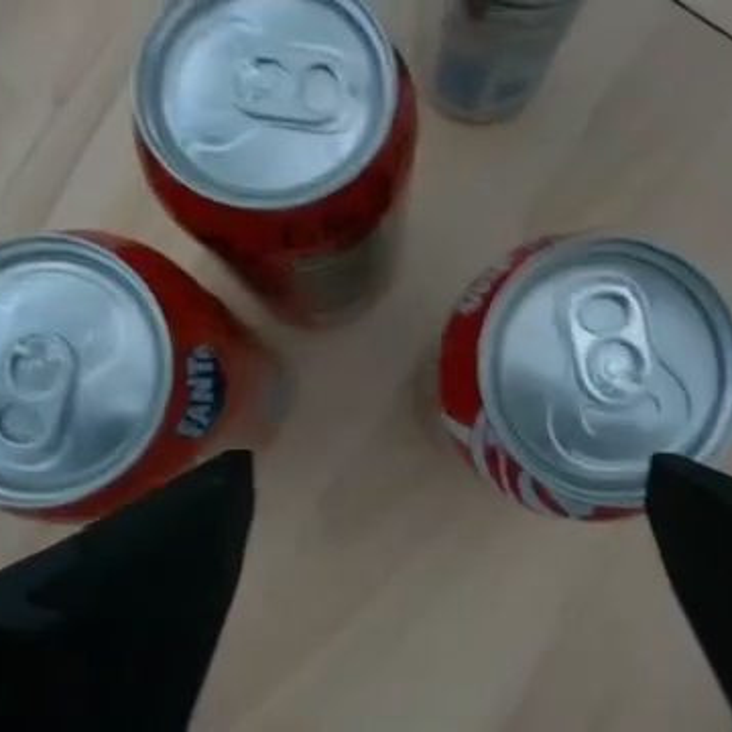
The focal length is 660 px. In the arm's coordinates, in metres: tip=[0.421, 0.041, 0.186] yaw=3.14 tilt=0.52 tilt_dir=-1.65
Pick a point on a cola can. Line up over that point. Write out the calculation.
Cola can: at (606, 377)
Going straight down, the gripper lands at: (409, 486)
Gap right in the picture ≈ 0.033 m
Gap up in the picture ≈ 0.021 m
Picture right, in the arm's axes = (cos(yaw), sin(yaw)) = (cos(3.14), sin(3.14)) = (-1.000, 0.002)
Picture up, in the arm's axes = (-sin(yaw), cos(yaw)) = (-0.002, -1.000)
Move = gap right × picture right + gap up × picture up = 0.033 × (-1.000, 0.002) + 0.021 × (-0.002, -1.000) = (-0.033, -0.021) m
Target = tip + move = (0.421, 0.041) + (-0.033, -0.021) = (0.388, 0.020) m
Distance to move = √((-0.033)² + (-0.021)²) = 0.039 m
Lined up before the move (within 0.02 m)? 0.039 ≥ 0.02, so no
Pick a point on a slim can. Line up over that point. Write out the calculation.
Slim can: at (495, 51)
Going straight down, the gripper lands at: (409, 486)
Gap right in the picture ≈ 0.025 m
Gap up in the picture ≈ 0.135 m
Picture right, in the arm's axes = (cos(yaw), sin(yaw)) = (cos(3.14), sin(3.14)) = (-1.000, 0.002)
Picture up, in the arm's axes = (-sin(yaw), cos(yaw)) = (-0.002, -1.000)
Move = gap right × picture right + gap up × picture up = 0.025 × (-1.000, 0.002) + 0.135 × (-0.002, -1.000) = (-0.025, -0.135) m
Target = tip + move = (0.421, 0.041) + (-0.025, -0.135) = (0.396, -0.094) m
Distance to move = √((-0.025)² + (-0.135)²) = 0.137 m
Lined up before the move (within 0.02 m)? 0.137 ≥ 0.02, so no
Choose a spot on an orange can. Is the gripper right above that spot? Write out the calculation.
Orange can: at (57, 377)
Going straight down, the gripper lands at: (409, 486)
Gap right in the picture ≈ -0.076 m
Gap up in the picture ≈ 0.021 m
Picture right, in the arm's axes = (cos(yaw), sin(yaw)) = (cos(3.14), sin(3.14)) = (-1.000, 0.002)
Picture up, in the arm's axes = (-sin(yaw), cos(yaw)) = (-0.002, -1.000)
Move = gap right × picture right + gap up × picture up = -0.076 × (-1.000, 0.002) + 0.021 × (-0.002, -1.000) = (0.076, -0.021) m
Target = tip + move = (0.421, 0.041) + (0.076, -0.021) = (0.497, 0.020) m
Distance to move = √(0.076² + (-0.021)²) = 0.079 m
Lined up (within 0.02 m)? 0.079 ≥ 0.02, so no
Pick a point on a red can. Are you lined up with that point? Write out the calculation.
Red can: at (275, 123)
Going straight down, the gripper lands at: (409, 486)
Gap right in the picture ≈ -0.034 m
Gap up in the picture ≈ 0.073 m
Picture right, in the arm's axes = (cos(yaw), sin(yaw)) = (cos(3.14), sin(3.14)) = (-1.000, 0.002)
Picture up, in the arm's axes = (-sin(yaw), cos(yaw)) = (-0.002, -1.000)
Move = gap right × picture right + gap up × picture up = -0.034 × (-1.000, 0.002) + 0.073 × (-0.002, -1.000) = (0.034, -0.073) m
Target = tip + move = (0.421, 0.041) + (0.034, -0.073) = (0.455, -0.032) m
Distance to move = √(0.034² + (-0.073)²) = 0.081 m
Lined up (within 0.02 m)? 0.081 ≥ 0.02, so no
